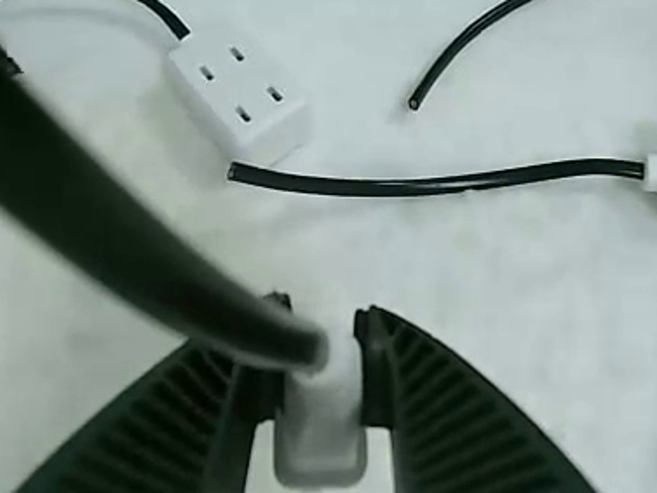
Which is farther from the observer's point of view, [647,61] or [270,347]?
[647,61]

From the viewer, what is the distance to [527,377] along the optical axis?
224 millimetres

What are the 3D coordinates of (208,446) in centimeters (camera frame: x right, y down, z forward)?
(-1.5, 2.5, 9.9)

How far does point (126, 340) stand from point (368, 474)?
8.7 cm

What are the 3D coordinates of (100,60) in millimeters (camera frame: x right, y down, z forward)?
(-86, -71, 298)

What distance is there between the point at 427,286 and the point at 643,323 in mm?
62

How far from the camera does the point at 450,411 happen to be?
0.346 ft

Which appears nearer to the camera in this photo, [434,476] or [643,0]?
[434,476]

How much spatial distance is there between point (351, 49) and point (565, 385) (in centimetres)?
13.6

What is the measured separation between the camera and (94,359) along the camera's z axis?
24.9 centimetres

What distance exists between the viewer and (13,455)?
238 mm

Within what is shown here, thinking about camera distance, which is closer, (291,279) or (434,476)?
(434,476)

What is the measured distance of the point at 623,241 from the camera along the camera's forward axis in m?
0.237

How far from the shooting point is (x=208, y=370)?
11.4 cm

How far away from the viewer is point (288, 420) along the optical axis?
124mm

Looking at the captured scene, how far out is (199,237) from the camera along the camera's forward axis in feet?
0.852

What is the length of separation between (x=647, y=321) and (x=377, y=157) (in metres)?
0.096

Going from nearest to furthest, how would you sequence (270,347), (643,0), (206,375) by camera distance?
(270,347) < (206,375) < (643,0)

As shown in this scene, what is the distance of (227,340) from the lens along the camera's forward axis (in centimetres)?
8.1

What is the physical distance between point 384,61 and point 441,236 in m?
0.070

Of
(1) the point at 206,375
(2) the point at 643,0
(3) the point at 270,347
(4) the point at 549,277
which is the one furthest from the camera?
(2) the point at 643,0

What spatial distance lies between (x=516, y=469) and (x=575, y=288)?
0.491ft

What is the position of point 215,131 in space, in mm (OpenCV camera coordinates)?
(-37, -37, 255)
